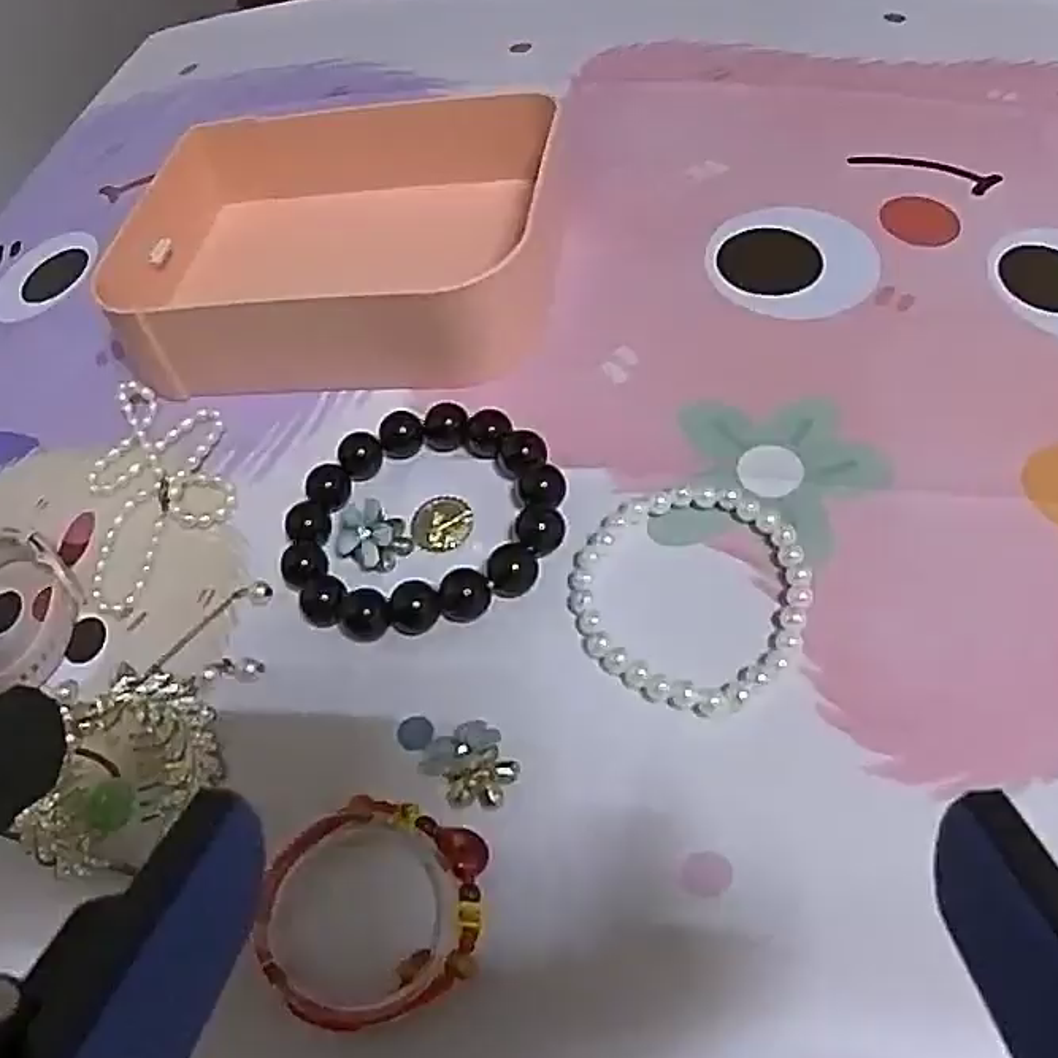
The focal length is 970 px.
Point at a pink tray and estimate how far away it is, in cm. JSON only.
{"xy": [345, 246], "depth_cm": 39.4}
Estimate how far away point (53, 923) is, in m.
0.239
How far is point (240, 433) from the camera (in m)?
0.341
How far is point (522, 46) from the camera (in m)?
0.488
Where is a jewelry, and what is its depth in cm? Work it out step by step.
Location: (741, 505)
Edge pixels: (573, 558), (804, 627)
Size in the image = √((804 − 573)² + (627 − 558)²) = 241 px
True size ≈ 7.1 cm
Depth = focal length × true size ÷ size in the image = 970 × 7.1 ÷ 241 = 28.6 cm
